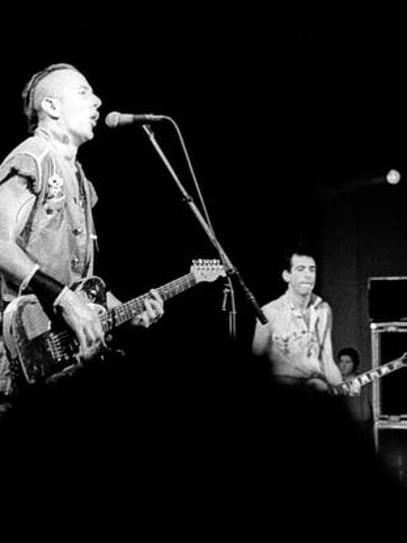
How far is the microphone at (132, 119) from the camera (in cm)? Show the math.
Edge pixels: (105, 124), (166, 115)
Physical span parallel to the image plane ~ 28.1 cm
Span in pixels = sqrt((166 - 105)**2 + (124 - 115)**2) = 62 px
Focal length ~ 870 px
Depth = focal length * physical span / span in pixels = 870 * 28.1 / 62 = 394.3 cm
